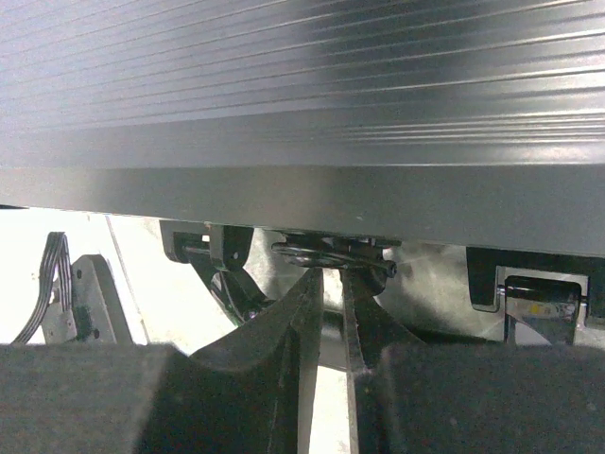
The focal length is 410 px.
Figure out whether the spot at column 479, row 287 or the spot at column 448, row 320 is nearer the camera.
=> The spot at column 479, row 287
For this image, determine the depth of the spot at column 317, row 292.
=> ~12.7 centimetres
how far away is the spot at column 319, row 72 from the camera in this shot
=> ~7.5 centimetres
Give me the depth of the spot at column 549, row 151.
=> ~5.5 centimetres
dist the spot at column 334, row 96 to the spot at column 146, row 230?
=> ~20.7 centimetres
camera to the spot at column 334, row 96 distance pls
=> ~7.3 centimetres
